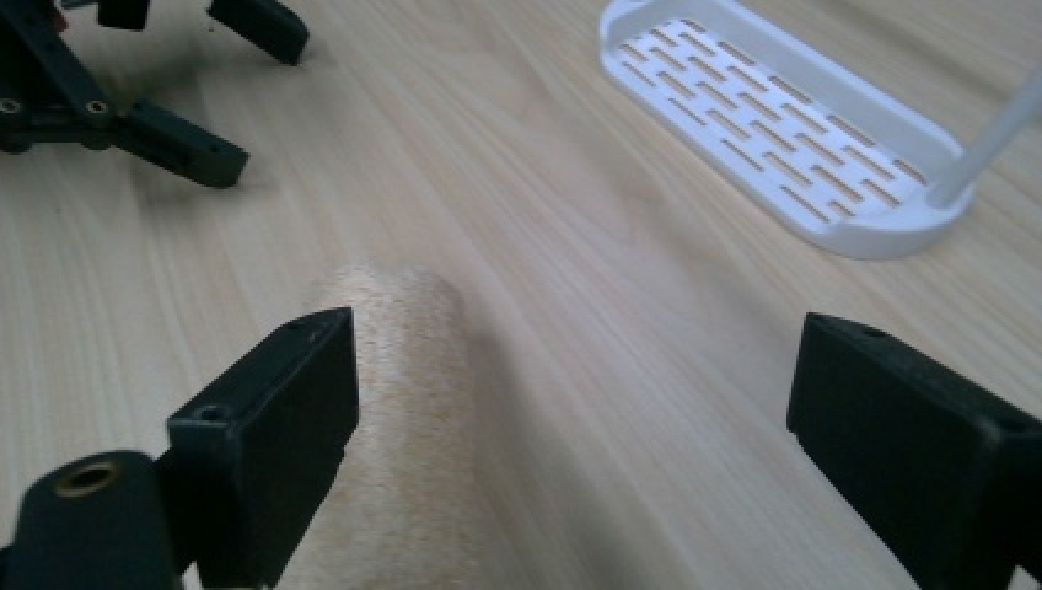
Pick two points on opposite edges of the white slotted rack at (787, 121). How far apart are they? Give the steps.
Physical size ~ 12.9 cm
Edge pixels: (626, 91), (979, 171)
Size in the image = sqrt((979 - 626)**2 + (171 - 91)**2) = 362 px
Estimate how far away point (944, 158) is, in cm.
19.5
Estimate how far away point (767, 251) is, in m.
0.192
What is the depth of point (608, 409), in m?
0.166
